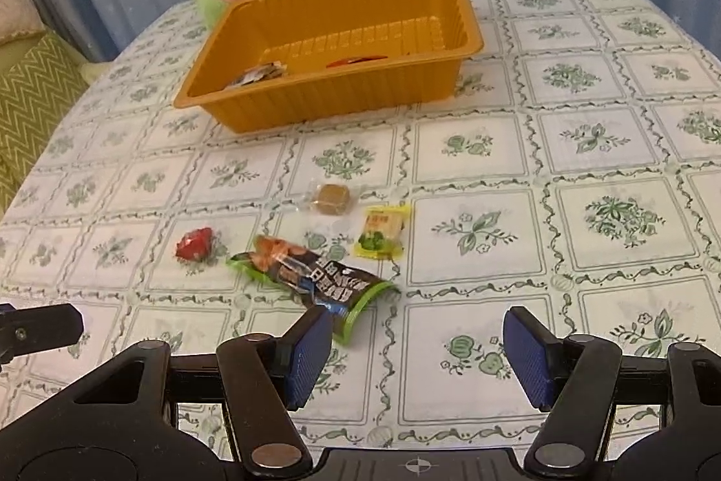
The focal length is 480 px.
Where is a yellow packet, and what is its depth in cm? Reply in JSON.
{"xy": [377, 242], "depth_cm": 30.9}
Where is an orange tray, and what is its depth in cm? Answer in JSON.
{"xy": [409, 13], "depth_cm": 52.5}
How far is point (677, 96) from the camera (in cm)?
38.0
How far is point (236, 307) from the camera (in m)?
0.298
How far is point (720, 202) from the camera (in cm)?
29.1
